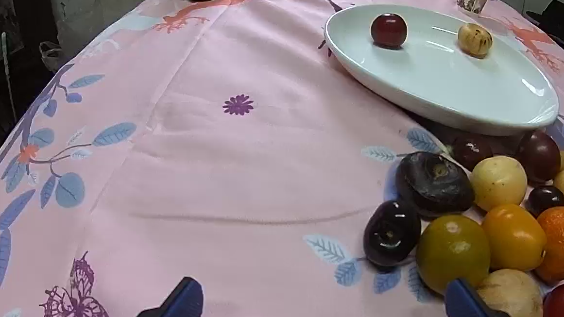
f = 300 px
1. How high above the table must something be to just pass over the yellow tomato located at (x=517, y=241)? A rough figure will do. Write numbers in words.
thirty-seven millimetres
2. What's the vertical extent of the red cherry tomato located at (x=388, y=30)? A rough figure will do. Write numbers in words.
thirty-nine millimetres
